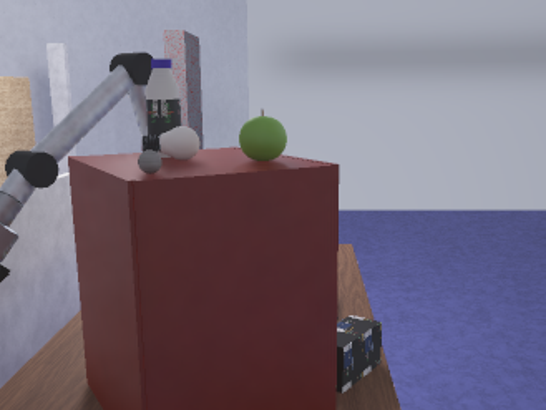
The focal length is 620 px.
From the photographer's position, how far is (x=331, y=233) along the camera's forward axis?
825 millimetres

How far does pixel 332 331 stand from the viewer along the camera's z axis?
0.851 metres

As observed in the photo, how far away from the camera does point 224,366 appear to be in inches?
30.53

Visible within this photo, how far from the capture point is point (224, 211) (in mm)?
743

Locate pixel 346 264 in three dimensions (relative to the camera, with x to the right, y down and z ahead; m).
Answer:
(0.201, 0.164, 1.697)

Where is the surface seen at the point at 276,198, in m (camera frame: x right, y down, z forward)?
(0.004, -0.008, 0.775)

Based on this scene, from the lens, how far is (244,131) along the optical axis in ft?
2.759

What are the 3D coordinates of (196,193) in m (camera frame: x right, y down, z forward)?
(-0.088, -0.013, 0.722)

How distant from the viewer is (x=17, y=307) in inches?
54.53

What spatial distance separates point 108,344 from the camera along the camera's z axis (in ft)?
2.787

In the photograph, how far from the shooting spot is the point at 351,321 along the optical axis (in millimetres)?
1064

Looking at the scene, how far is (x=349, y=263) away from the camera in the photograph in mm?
1713
